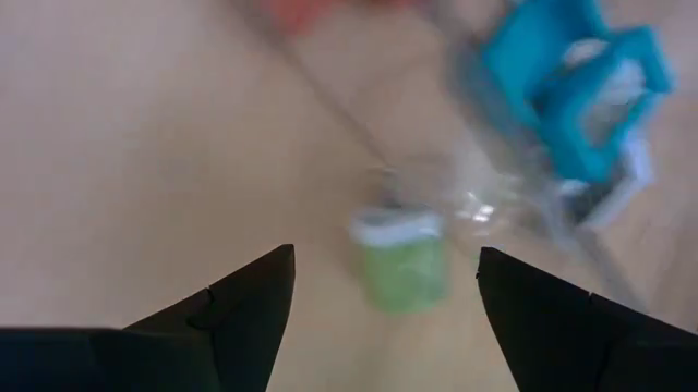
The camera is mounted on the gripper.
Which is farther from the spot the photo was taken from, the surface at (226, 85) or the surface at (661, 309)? The surface at (661, 309).
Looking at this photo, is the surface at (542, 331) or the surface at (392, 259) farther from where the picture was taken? The surface at (392, 259).
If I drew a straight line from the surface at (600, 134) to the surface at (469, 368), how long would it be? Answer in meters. 0.144 m.
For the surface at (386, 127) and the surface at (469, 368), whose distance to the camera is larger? The surface at (469, 368).
